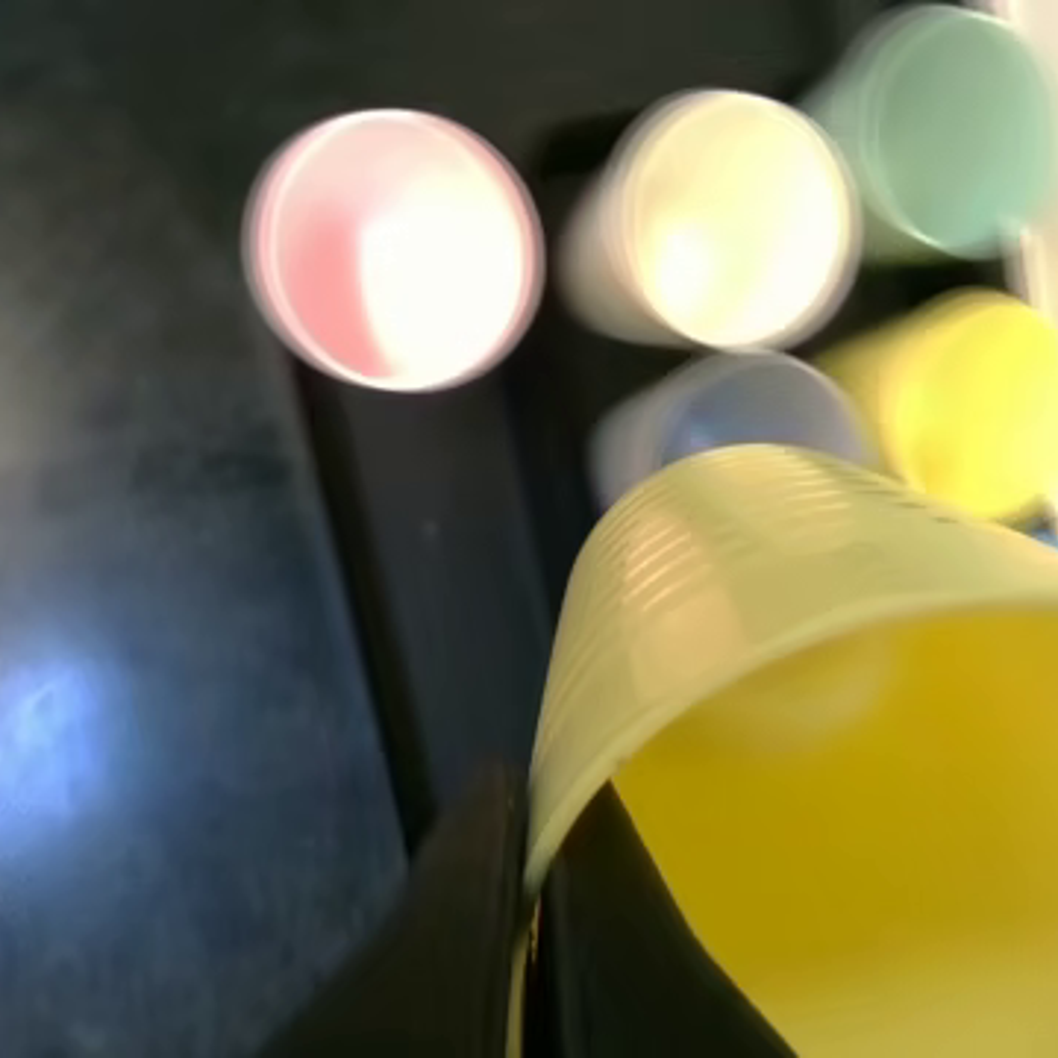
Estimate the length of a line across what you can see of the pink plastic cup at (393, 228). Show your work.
Actual size ≈ 7.3 cm
Edge pixels: (393, 110), (393, 389)
Size in pixels = 389 − 110 = 279 px
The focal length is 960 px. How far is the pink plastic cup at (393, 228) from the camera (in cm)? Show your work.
Depth = focal length × actual size ÷ size in pixels = 960 × 7.3 ÷ 279 = 25.1 cm
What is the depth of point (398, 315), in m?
0.27
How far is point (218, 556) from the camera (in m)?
0.33
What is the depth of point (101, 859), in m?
0.33
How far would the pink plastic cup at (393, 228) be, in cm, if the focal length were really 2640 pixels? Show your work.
Depth = focal length × actual size ÷ size in pixels = 2640 × 7.3 ÷ 279 = 69.1 cm
